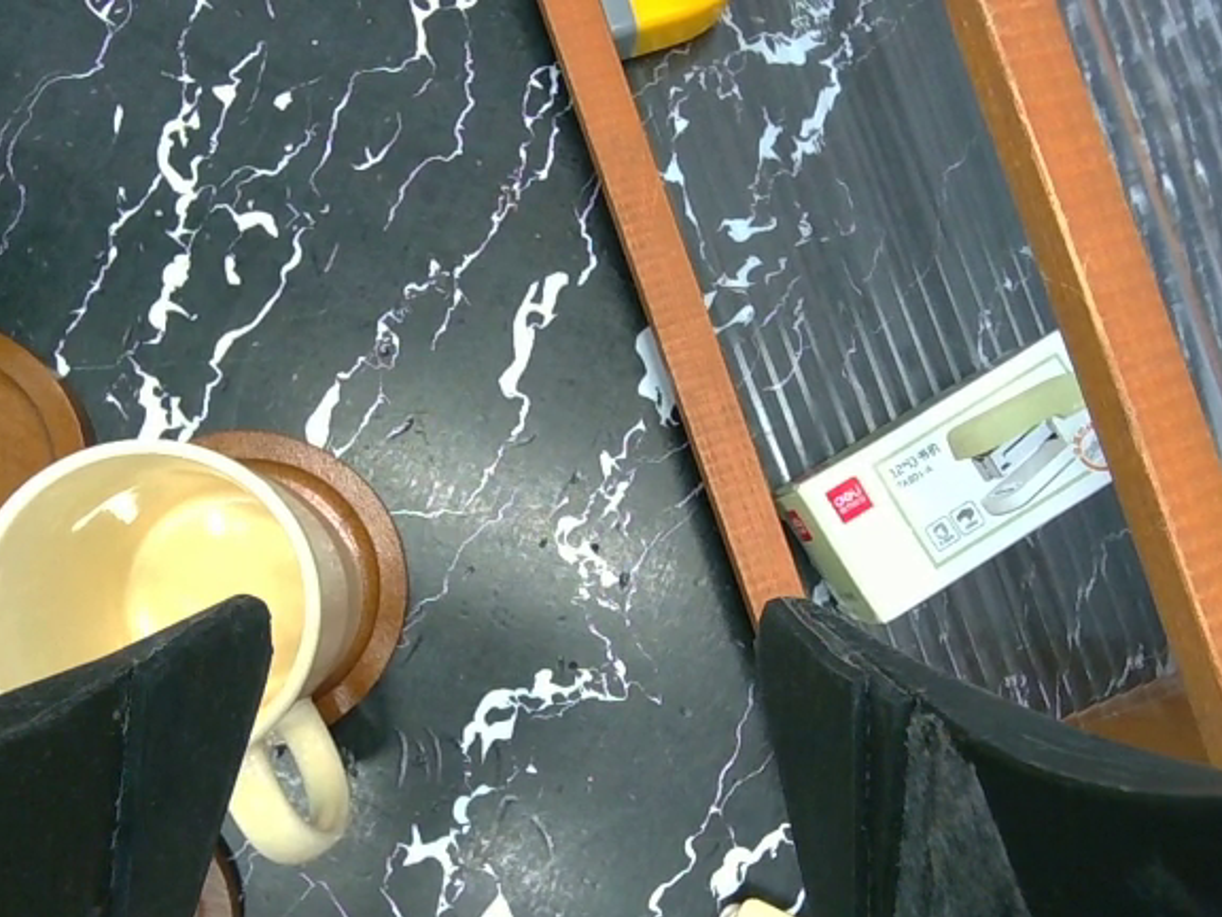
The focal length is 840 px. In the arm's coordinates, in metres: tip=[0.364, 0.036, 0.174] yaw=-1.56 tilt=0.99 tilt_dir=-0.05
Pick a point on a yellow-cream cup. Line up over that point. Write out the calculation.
Yellow-cream cup: at (132, 574)
Spot straight below the gripper: (486, 610)
Error right in the picture ≈ -0.113 m
Error up in the picture ≈ 0.011 m
Picture right, in the arm's axes = (cos(yaw), sin(yaw)) = (cos(-1.56), sin(-1.56)) = (0.011, -1.000)
Picture up, in the arm's axes = (-sin(yaw), cos(yaw)) = (1.000, 0.011)
Move = error right × picture right + error up × picture up = -0.113 × (0.011, -1.000) + 0.011 × (1.000, 0.011) = (0.010, 0.113) m
New position = tip + move = (0.364, 0.036) + (0.010, 0.113) = (0.374, 0.149) m
Distance to move = √(0.010² + 0.113²) = 0.113 m
Lined up before moving (within 0.02 m)? 0.113 ≥ 0.02, so no
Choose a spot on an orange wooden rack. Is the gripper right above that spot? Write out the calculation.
Orange wooden rack: at (675, 298)
Spot straight below the gripper: (486, 610)
Error right in the picture ≈ 0.066 m
Error up in the picture ≈ 0.109 m
Picture right, in the arm's axes = (cos(yaw), sin(yaw)) = (cos(-1.56), sin(-1.56)) = (0.011, -1.000)
Picture up, in the arm's axes = (-sin(yaw), cos(yaw)) = (1.000, 0.011)
Move = error right × picture right + error up × picture up = 0.066 × (0.011, -1.000) + 0.109 × (1.000, 0.011) = (0.110, -0.065) m
New position = tip + move = (0.364, 0.036) + (0.110, -0.065) = (0.474, -0.029) m
Distance to move = √(0.110² + (-0.065)²) = 0.128 m
Lined up (within 0.02 m)? 0.128 ≥ 0.02, so no
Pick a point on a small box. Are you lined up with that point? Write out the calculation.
Small box: at (951, 478)
Spot straight below the gripper: (486, 610)
Error right in the picture ≈ 0.156 m
Error up in the picture ≈ 0.043 m
Picture right, in the arm's axes = (cos(yaw), sin(yaw)) = (cos(-1.56), sin(-1.56)) = (0.011, -1.000)
Picture up, in the arm's axes = (-sin(yaw), cos(yaw)) = (1.000, 0.011)
Move = error right × picture right + error up × picture up = 0.156 × (0.011, -1.000) + 0.043 × (1.000, 0.011) = (0.045, -0.156) m
New position = tip + move = (0.364, 0.036) + (0.045, -0.156) = (0.409, -0.120) m
Distance to move = √(0.045² + (-0.156)²) = 0.162 m
Lined up (within 0.02 m)? 0.162 ≥ 0.02, so no
